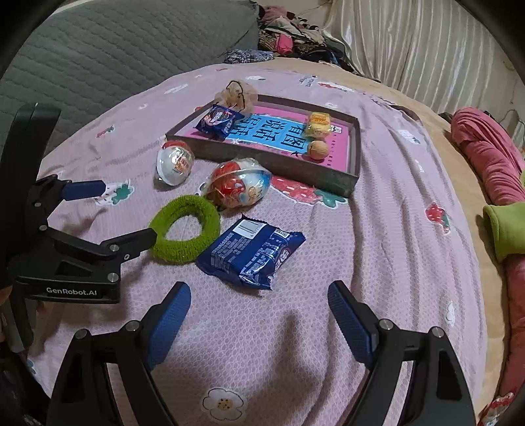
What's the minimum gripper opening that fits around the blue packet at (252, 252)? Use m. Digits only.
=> 0.056
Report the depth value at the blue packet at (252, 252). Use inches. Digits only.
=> 6.2
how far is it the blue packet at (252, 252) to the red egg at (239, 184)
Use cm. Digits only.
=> 7.1
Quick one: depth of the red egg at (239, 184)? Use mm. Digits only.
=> 191
